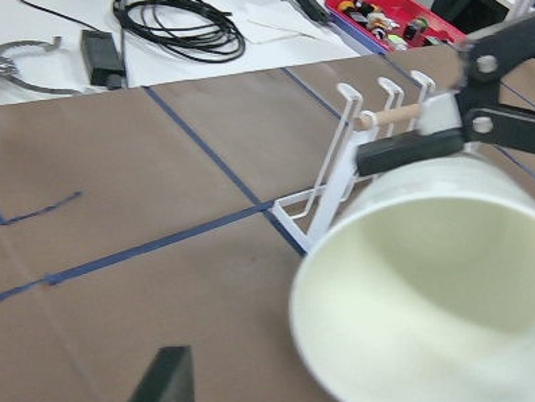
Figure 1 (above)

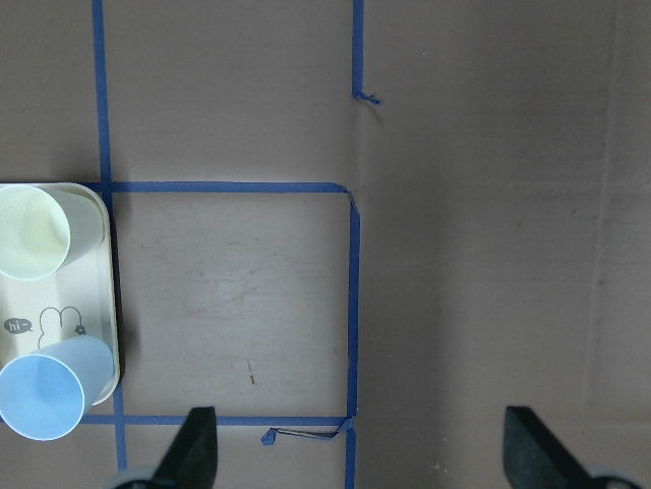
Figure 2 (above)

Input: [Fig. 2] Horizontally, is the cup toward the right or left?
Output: left
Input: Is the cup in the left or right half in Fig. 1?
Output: right
